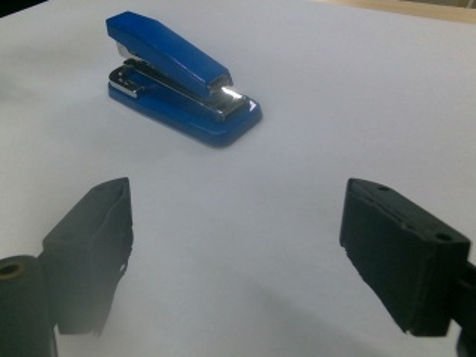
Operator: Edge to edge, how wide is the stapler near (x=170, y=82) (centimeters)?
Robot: 5.6cm
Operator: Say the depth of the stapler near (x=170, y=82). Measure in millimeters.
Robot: 234mm
